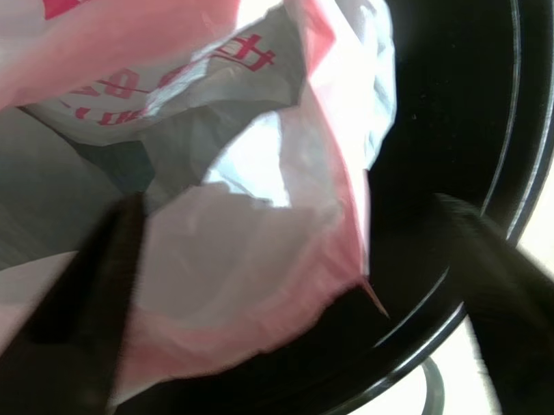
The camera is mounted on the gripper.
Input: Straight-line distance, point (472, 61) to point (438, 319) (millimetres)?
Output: approximately 104 mm
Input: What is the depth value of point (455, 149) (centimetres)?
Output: approximately 18.8 cm
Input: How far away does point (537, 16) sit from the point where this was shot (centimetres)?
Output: approximately 15.7 cm
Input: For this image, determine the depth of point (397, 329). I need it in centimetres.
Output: approximately 17.7 cm
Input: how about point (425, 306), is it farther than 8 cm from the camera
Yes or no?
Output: yes
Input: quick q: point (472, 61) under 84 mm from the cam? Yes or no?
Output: no
